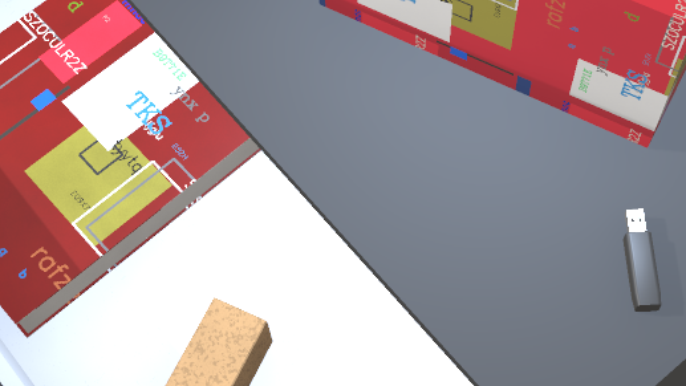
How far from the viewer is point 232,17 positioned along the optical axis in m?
0.645

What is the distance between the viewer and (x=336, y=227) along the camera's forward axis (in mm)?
592

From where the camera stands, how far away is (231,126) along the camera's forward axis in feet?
2.424

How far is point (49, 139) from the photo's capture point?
2.426ft

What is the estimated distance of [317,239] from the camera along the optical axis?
0.732 m

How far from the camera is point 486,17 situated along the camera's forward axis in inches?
22.72

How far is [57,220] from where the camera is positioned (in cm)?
71.6

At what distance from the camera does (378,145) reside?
24.00 inches

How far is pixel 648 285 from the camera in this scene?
22.14 inches
